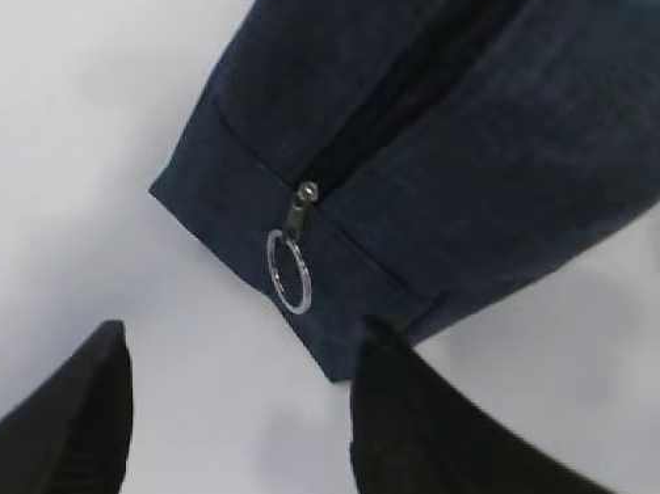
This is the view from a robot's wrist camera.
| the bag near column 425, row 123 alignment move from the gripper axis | right by 4.7 cm / up by 3.1 cm |
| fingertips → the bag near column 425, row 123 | 7.7 cm |
